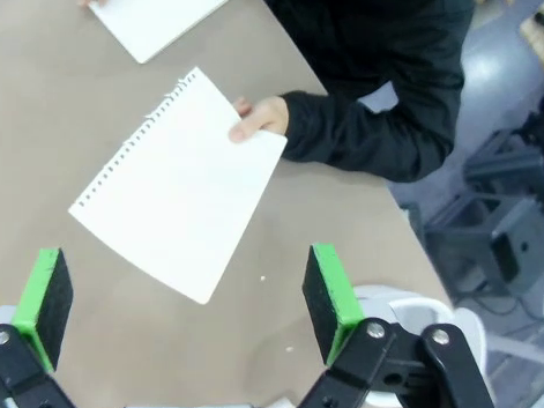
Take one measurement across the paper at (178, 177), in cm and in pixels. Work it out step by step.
Actual span: about 13.6 cm
Edge pixels: (129, 138), (244, 230)
Apparent span = sqrt((244 - 129)^2 + (230 - 138)^2) = 147 px
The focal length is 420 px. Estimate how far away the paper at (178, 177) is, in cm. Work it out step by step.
Depth = focal length * actual span / apparent span = 420 * 13.6 / 147 = 38.9 cm
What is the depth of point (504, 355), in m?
1.379
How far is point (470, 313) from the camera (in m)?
0.367
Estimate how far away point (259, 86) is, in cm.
59.6
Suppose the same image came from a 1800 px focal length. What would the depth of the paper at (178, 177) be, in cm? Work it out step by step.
Depth = focal length * actual span / apparent span = 1800 * 13.6 / 147 = 166.5 cm
